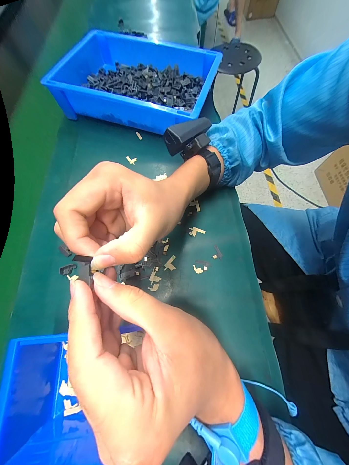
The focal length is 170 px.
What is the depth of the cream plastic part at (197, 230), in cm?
27.8
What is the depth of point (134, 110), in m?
0.319
